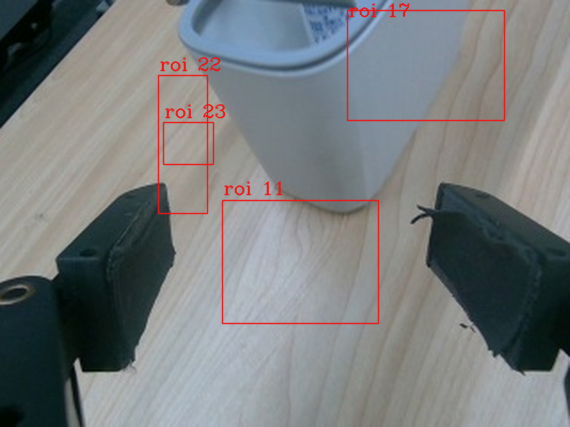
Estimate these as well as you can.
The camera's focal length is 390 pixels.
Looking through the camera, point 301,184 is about 205 mm away.
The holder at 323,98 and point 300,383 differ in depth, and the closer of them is the holder at 323,98.
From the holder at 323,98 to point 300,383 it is 131 mm.
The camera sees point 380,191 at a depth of 218 mm.
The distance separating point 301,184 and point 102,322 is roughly 146 mm.
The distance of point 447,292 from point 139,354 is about 167 mm.
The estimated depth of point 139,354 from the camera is 214 mm.
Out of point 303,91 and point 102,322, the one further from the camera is point 303,91.
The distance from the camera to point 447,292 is 185 mm.
